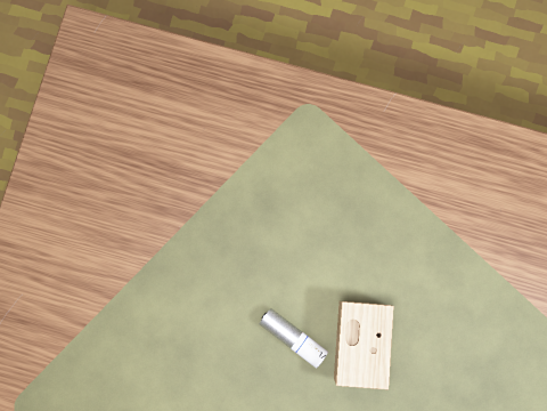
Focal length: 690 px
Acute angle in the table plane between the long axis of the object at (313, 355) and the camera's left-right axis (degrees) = 37
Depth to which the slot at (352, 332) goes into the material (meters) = 0.010
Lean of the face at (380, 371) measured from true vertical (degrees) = 90
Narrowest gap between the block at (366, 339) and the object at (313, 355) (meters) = 0.007
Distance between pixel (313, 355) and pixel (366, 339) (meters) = 0.056
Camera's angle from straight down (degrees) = 7
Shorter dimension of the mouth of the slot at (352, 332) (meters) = 0.011
